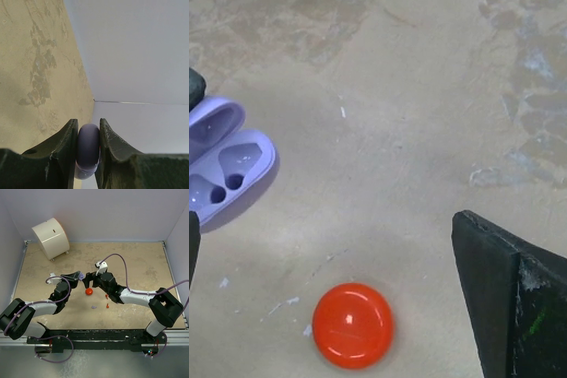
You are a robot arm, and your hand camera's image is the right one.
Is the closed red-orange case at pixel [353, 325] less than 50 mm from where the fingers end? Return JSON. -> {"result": false}
